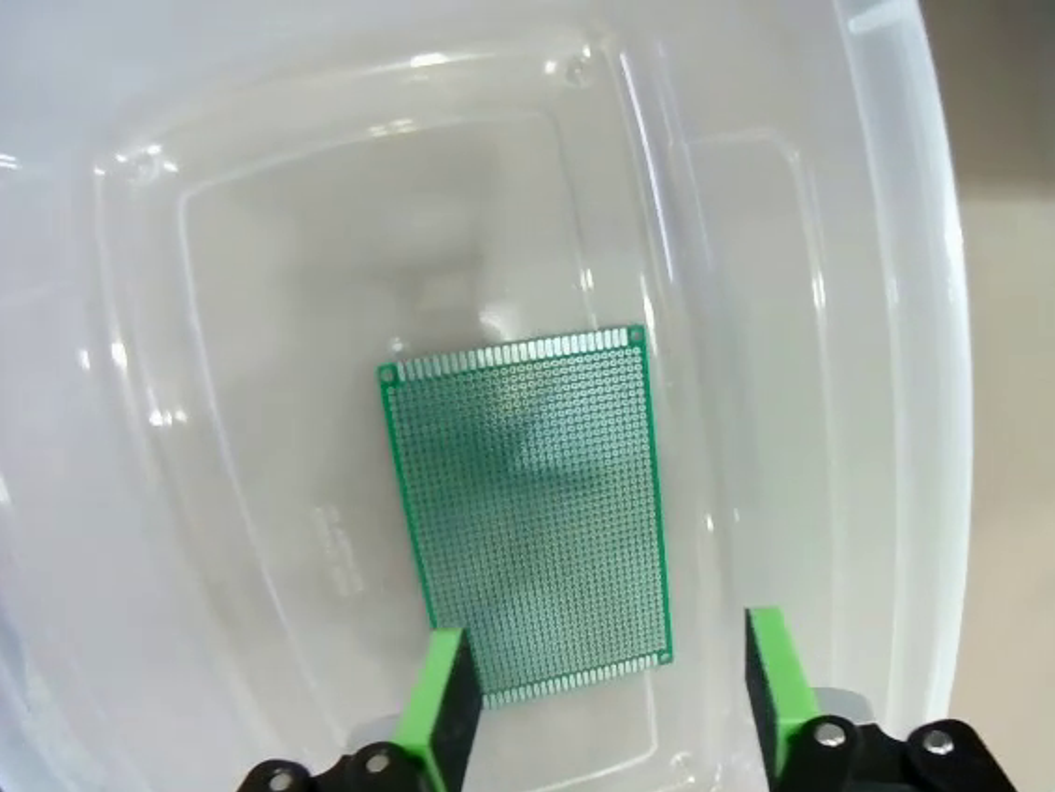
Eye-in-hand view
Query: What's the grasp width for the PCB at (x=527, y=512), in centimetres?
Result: Roughly 8.1 cm.
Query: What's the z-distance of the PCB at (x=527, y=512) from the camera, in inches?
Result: Roughly 8.4 in.
